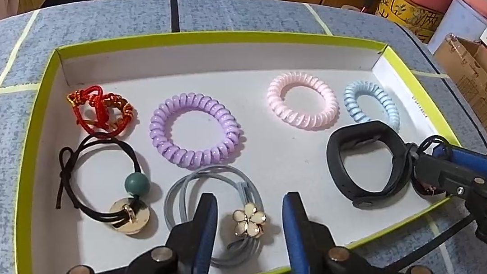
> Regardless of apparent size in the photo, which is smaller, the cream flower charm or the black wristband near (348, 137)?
the cream flower charm
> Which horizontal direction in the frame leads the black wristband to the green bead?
left
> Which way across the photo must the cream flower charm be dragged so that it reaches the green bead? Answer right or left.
left
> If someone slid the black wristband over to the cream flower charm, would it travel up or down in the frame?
down
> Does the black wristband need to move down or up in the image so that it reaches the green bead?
down
